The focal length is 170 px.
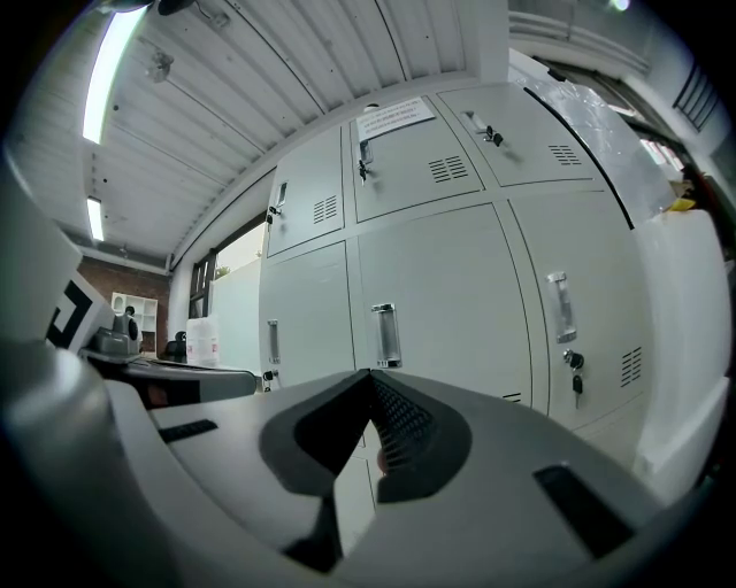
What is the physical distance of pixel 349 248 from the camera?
0.352m

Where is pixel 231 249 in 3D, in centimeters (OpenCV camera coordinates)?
(-205.6, -55.3, 213.0)

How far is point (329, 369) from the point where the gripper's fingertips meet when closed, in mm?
255

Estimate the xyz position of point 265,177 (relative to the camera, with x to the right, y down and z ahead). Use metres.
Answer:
(-1.086, -1.124, 1.439)

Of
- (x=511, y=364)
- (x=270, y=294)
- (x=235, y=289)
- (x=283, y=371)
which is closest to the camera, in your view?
(x=511, y=364)

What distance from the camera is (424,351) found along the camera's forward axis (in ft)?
0.866

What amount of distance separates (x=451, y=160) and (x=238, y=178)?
2269 mm

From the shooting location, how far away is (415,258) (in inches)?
11.63

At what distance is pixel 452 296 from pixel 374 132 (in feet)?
1.579

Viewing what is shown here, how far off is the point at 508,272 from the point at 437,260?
11.8cm

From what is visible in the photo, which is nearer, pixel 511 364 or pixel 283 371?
pixel 511 364

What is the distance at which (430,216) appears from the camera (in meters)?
0.297

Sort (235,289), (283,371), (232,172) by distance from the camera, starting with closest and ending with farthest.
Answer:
1. (283,371)
2. (232,172)
3. (235,289)

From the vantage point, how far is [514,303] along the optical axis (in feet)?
0.730

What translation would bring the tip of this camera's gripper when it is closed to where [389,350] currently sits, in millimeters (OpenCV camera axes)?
(37, 56, 179)

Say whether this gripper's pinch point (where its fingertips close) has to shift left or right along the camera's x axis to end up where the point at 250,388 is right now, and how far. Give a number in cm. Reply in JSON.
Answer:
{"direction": "left", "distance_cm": 10.0}

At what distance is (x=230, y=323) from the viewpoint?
181.8cm

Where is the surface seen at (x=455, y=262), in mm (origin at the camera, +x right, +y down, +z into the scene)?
(139, -41, 268)

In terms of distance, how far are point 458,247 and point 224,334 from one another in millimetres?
2706

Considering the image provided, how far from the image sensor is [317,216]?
0.406 meters

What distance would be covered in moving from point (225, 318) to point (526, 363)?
2.751m

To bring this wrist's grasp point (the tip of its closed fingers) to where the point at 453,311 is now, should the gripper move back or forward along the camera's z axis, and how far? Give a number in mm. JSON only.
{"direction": "forward", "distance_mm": 151}

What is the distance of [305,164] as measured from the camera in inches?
18.76

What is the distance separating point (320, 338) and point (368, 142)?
1.668 feet

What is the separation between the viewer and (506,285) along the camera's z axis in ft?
0.759

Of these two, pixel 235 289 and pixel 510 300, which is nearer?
pixel 510 300
